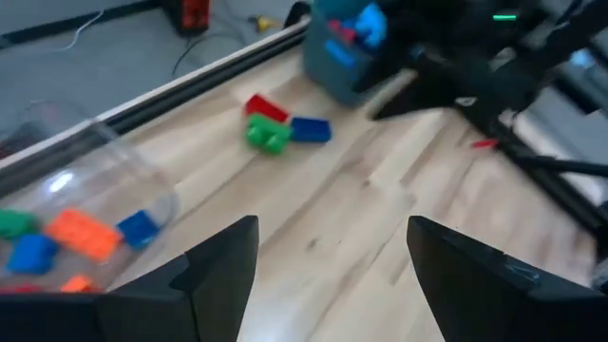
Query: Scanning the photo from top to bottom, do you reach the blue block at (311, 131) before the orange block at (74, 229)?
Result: yes
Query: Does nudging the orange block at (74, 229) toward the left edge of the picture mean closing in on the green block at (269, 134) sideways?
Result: no
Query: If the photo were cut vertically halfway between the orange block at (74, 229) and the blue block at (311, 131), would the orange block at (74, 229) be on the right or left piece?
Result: left
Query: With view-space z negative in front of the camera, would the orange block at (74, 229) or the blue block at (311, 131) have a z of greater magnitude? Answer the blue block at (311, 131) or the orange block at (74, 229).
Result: the blue block
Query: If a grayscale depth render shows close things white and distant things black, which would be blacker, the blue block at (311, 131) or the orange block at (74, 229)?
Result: the blue block
